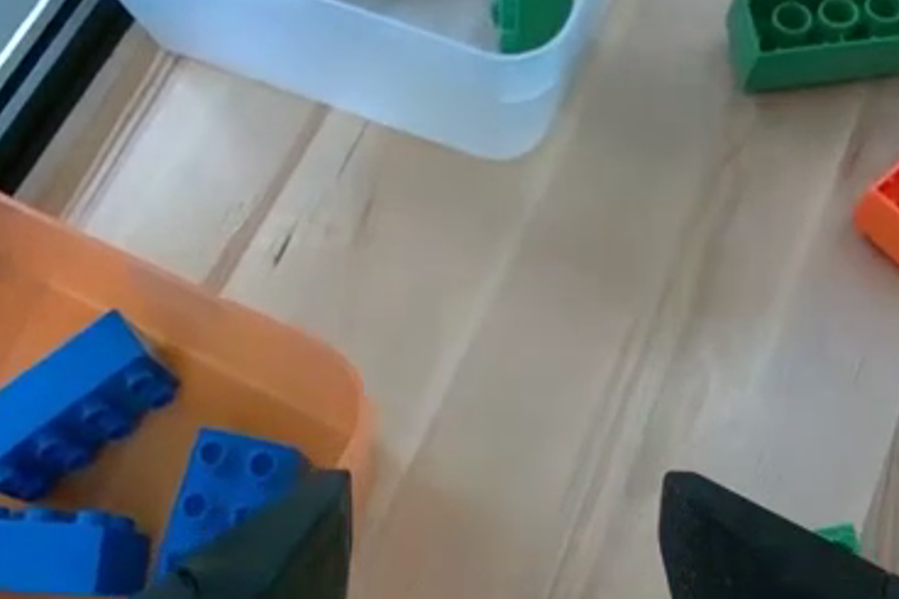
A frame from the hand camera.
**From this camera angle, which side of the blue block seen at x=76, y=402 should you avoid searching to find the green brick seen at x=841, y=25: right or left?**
left

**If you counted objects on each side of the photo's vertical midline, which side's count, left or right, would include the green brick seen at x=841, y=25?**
right

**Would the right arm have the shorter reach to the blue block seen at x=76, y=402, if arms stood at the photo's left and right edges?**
no

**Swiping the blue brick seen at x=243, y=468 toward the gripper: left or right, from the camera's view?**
right

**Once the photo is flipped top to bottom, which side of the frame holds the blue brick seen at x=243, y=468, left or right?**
left

